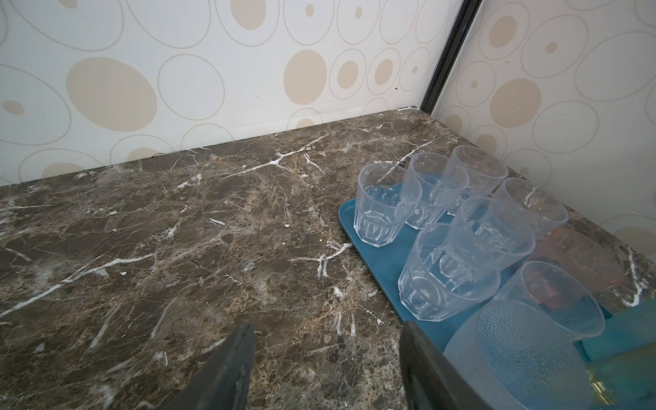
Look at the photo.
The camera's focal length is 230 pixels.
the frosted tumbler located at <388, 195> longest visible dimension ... 0.110 m
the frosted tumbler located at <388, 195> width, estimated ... 0.075 m
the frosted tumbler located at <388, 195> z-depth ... 0.354 m
